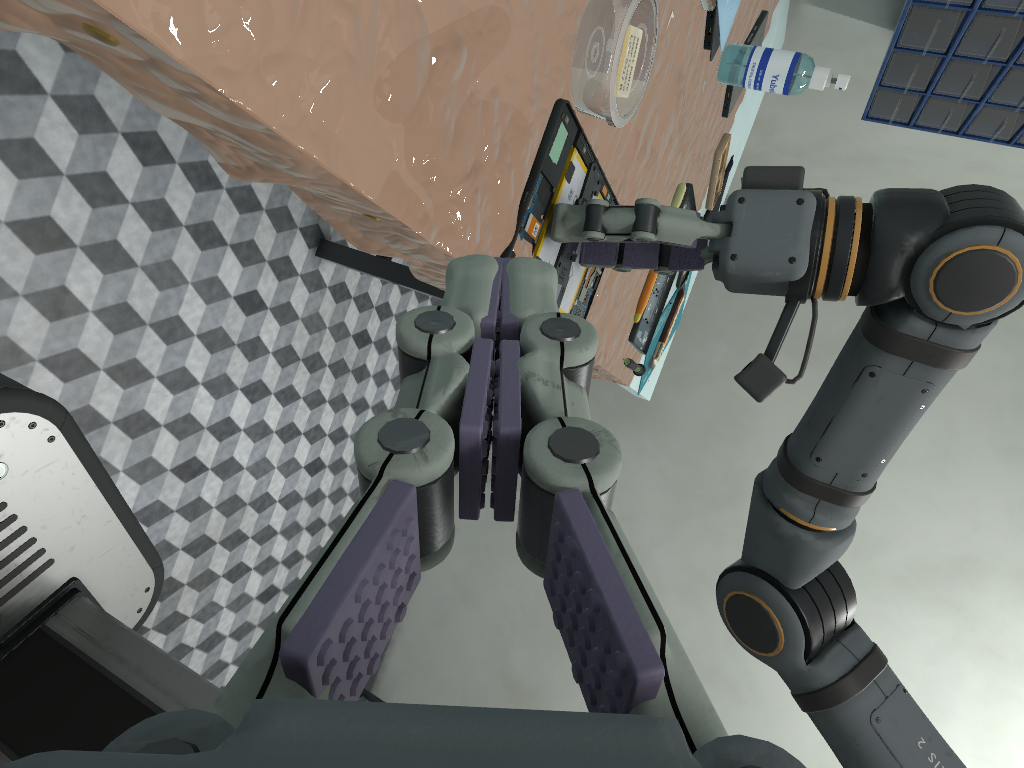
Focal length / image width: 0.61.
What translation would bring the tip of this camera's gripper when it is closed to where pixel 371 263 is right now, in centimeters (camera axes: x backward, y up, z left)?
(-116.9, 23.7, 28.6)

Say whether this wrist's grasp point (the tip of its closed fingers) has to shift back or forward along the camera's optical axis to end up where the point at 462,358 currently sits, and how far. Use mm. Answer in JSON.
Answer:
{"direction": "back", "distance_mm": 27}

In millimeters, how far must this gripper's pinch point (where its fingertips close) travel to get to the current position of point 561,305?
369

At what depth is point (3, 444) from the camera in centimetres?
66.6

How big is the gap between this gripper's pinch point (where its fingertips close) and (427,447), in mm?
51

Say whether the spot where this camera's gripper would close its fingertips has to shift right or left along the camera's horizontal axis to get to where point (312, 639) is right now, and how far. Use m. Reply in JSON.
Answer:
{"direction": "left", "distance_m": 0.019}

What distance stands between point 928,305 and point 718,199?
2.566ft

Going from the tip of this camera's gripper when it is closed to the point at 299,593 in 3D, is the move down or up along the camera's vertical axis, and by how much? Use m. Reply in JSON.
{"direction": "down", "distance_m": 0.035}

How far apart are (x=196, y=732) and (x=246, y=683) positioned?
0.011m

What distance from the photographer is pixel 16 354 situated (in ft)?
2.908

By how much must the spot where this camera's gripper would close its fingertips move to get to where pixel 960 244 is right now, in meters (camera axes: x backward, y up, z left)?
(-0.199, 0.064, -0.242)

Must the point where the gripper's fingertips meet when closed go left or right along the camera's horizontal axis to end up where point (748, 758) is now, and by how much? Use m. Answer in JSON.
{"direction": "right", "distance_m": 0.026}

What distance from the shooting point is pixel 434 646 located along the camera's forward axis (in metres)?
2.204

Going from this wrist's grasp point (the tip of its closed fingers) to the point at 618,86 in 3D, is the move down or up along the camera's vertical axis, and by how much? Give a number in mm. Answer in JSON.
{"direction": "up", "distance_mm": 168}

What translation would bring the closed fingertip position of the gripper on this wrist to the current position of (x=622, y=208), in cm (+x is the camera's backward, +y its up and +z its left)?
(-25.4, 9.8, -7.1)

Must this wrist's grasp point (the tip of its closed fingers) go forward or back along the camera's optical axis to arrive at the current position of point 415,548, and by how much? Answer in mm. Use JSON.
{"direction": "back", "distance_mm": 45}

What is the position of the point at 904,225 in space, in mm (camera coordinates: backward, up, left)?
(-351, 87, -216)

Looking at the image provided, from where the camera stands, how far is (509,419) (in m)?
0.101

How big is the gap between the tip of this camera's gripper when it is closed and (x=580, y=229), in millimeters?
284

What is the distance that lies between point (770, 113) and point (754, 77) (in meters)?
0.863
